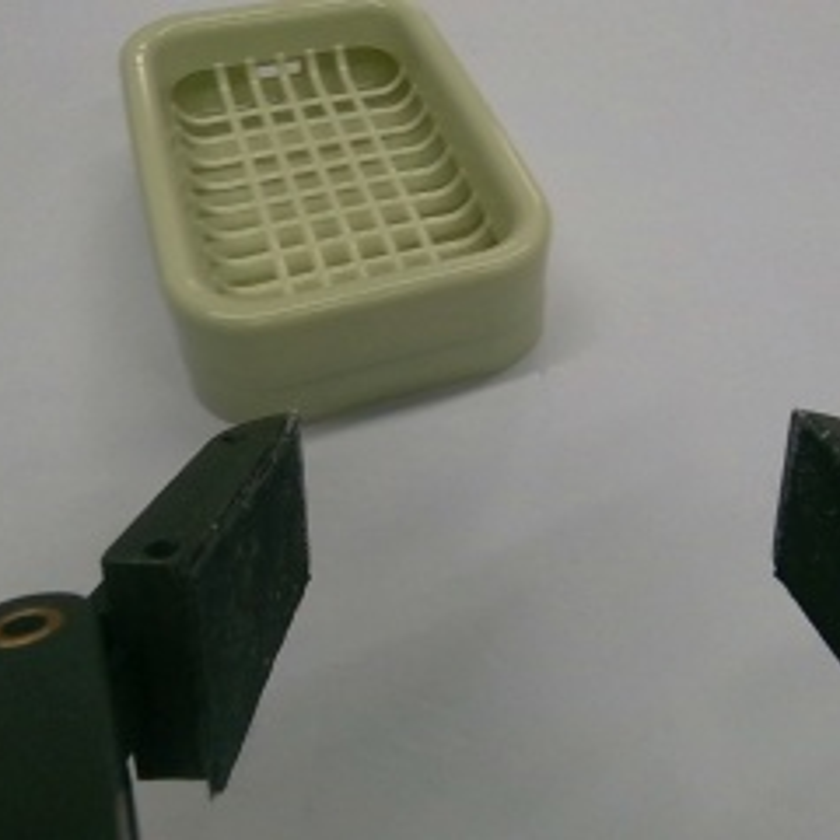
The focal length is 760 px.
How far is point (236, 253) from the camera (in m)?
0.18
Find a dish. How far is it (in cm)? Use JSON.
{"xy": [337, 201], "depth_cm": 19.1}
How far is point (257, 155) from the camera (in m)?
0.20
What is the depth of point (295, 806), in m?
0.13
